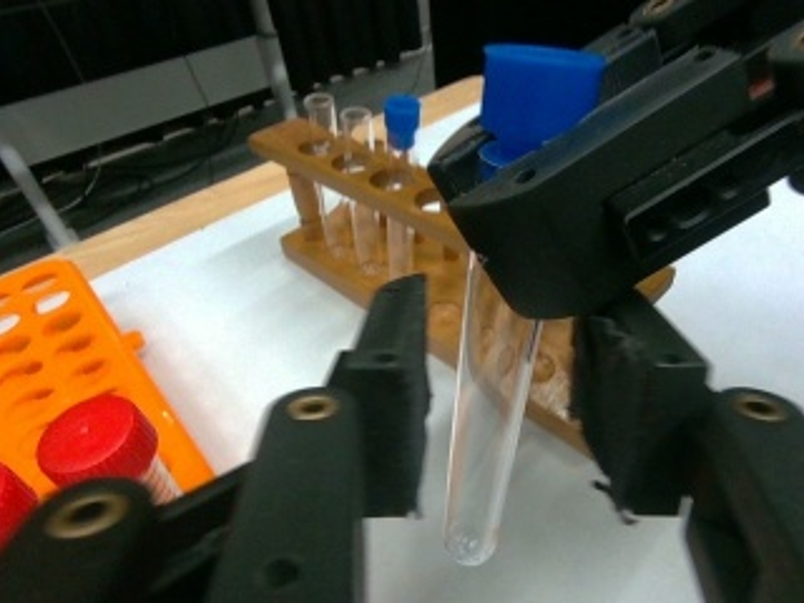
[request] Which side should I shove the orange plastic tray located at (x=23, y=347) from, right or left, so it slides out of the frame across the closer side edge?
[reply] Right.
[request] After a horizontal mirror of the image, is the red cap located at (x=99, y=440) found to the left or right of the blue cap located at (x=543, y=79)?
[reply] Right.
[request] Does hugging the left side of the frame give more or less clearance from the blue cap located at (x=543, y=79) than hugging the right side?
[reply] More.
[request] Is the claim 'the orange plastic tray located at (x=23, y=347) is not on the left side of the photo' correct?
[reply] No.
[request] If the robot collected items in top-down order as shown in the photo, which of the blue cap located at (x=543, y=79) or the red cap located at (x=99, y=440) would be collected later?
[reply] The red cap.
